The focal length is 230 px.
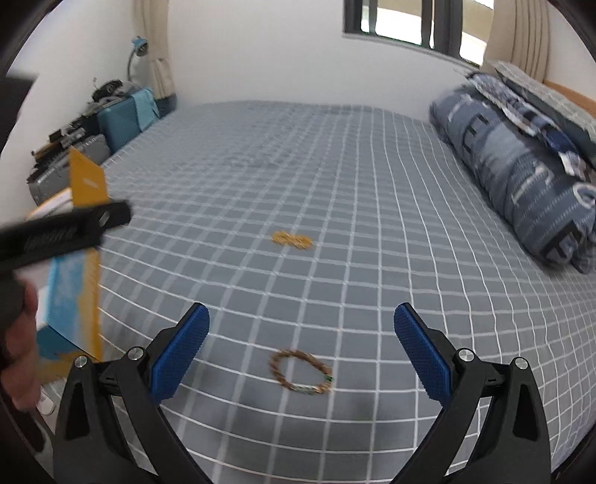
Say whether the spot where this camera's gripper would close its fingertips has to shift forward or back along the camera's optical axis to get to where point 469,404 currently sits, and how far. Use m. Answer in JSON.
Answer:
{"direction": "back", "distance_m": 0.088}

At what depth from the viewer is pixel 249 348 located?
0.240 metres

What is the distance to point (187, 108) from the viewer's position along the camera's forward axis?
101.6 cm

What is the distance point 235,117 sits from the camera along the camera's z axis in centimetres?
89.6

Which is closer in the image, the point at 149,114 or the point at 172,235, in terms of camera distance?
the point at 172,235

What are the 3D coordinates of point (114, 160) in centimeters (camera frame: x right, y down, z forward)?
(-81.1, -35.1, 68.3)

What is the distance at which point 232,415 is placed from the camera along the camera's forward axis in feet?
0.591

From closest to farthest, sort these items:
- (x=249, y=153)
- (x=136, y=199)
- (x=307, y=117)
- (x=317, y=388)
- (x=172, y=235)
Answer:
(x=317, y=388) < (x=172, y=235) < (x=136, y=199) < (x=249, y=153) < (x=307, y=117)

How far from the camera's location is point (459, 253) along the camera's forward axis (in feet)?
1.192

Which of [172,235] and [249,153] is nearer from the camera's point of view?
[172,235]

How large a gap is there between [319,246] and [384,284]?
121 millimetres

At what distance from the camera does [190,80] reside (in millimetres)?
947

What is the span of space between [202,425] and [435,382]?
0.764 ft

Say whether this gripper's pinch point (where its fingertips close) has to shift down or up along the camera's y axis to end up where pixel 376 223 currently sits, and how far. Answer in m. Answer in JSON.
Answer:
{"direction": "up", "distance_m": 0.074}

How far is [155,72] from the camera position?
785mm

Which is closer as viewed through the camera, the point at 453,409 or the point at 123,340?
the point at 453,409

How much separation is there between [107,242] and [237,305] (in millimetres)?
341

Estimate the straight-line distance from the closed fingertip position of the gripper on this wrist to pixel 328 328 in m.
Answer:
0.153

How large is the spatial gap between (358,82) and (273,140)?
1.823ft

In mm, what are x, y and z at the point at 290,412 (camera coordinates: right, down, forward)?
(-15, 176, 190)

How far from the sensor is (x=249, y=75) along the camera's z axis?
36.24 inches

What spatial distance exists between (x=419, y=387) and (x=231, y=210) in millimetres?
435

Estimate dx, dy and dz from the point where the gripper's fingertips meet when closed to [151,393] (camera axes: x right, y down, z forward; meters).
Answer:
(-0.051, 0.012, -0.079)

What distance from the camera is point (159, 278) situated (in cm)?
30.1

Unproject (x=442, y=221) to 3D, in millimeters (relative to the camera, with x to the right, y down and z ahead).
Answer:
(305, -46, 443)

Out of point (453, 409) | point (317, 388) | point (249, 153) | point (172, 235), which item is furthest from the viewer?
point (249, 153)

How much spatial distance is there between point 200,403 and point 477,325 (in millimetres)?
377
